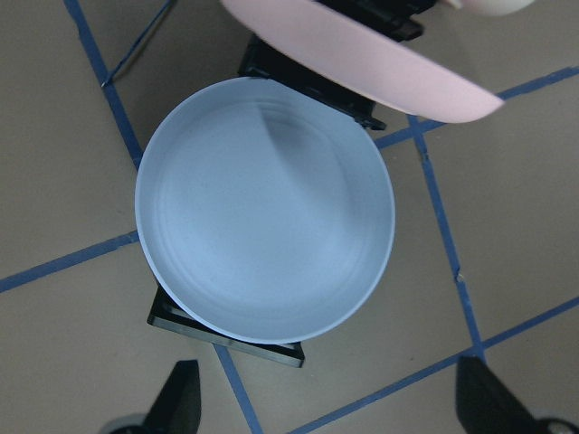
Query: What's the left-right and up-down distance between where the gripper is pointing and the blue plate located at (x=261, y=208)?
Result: left by 37 mm, then up by 46 mm
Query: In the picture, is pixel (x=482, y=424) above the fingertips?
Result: no
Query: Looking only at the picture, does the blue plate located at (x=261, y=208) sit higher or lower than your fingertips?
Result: higher
